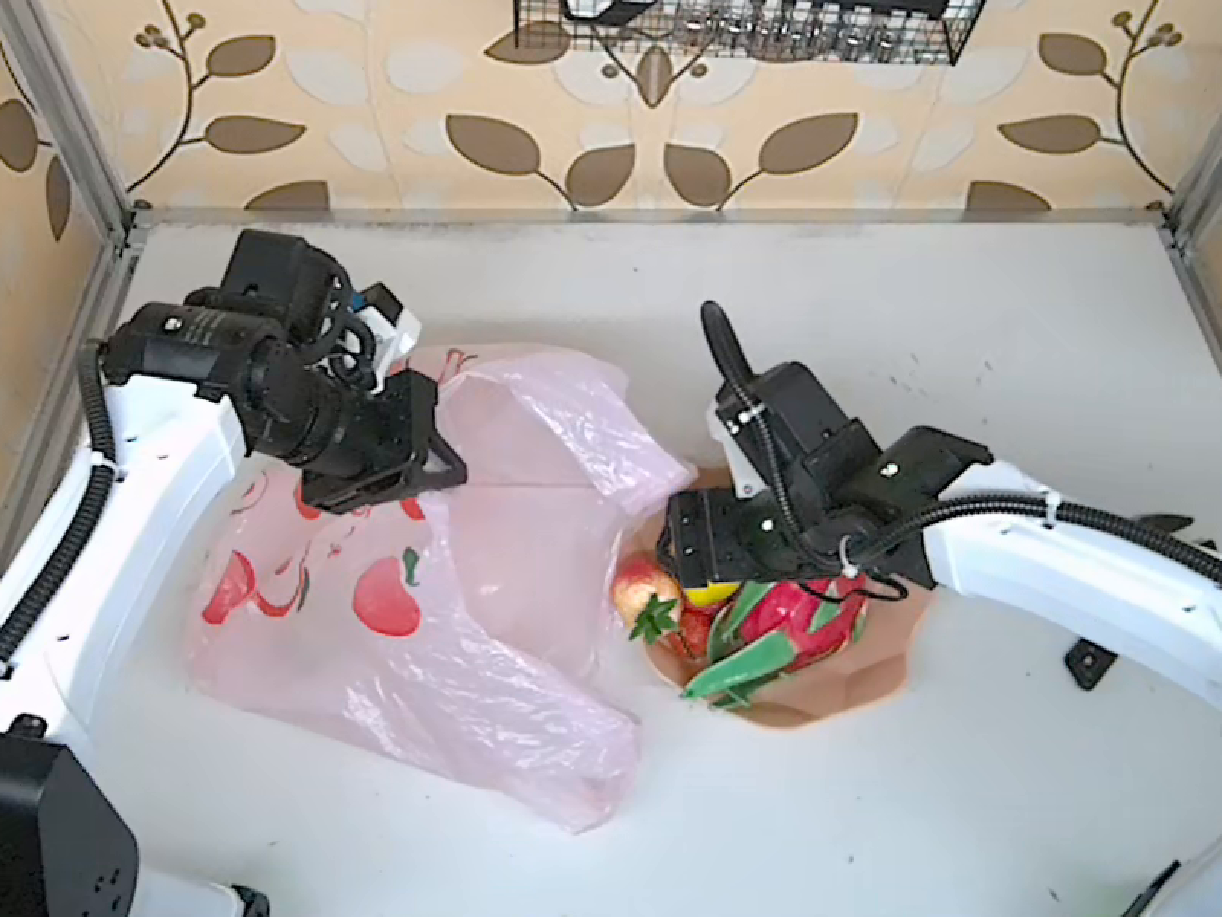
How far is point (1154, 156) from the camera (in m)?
1.20
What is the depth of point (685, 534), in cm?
78.3
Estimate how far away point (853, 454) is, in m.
0.68
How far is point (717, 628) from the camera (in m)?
0.87
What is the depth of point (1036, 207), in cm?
124.6
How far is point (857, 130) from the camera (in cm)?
118.0
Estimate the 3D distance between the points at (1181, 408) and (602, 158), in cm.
62.2
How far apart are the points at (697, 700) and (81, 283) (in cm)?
82.5
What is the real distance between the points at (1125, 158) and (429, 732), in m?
0.93
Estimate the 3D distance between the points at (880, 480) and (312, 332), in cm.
33.9
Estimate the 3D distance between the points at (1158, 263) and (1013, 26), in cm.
32.0
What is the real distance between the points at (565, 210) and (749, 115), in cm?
23.4
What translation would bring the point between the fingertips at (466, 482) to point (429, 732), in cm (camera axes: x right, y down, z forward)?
-2.2, 16.4, -2.9
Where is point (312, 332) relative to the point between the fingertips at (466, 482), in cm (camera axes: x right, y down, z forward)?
-8.0, -10.5, -11.7
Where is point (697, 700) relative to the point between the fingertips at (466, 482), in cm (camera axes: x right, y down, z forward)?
16.5, 16.6, 4.2
